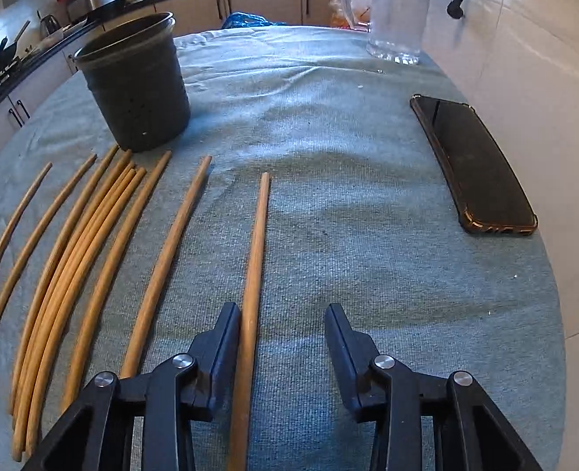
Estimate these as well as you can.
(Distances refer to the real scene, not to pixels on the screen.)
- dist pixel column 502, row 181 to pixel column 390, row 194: 11 cm
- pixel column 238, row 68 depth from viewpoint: 27 cm
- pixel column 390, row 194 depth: 17 cm
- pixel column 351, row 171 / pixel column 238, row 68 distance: 21 cm
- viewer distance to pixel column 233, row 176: 17 cm
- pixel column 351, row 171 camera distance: 18 cm
